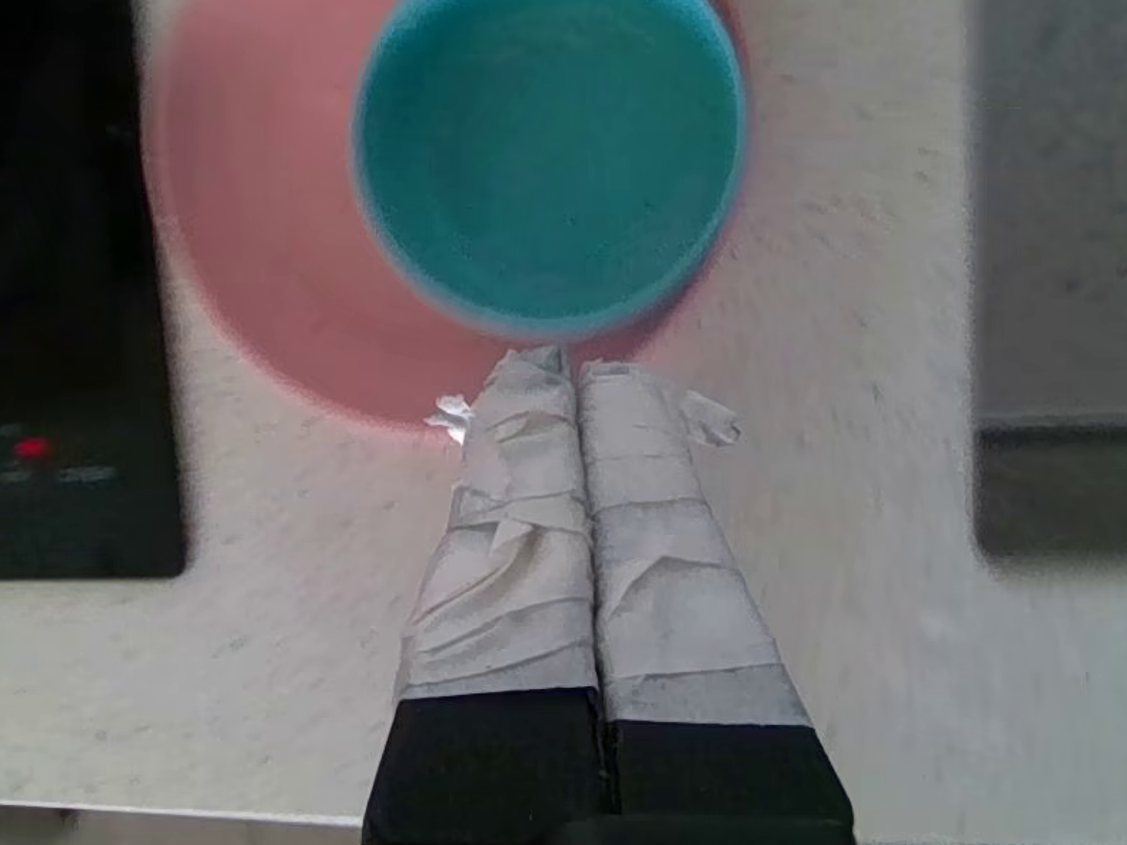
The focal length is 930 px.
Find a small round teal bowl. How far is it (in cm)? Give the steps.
Pixel: (551, 96)
Edges: (353, 132), (744, 132)
Size in pixels = 744 - 353 = 391 px
Actual size ≈ 11.8 cm
Distance = focal length · actual size / size in pixels = 930 · 11.8 / 391 = 28.1 cm
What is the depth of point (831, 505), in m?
0.32
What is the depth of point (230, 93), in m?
0.32
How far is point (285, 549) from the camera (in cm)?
36.3
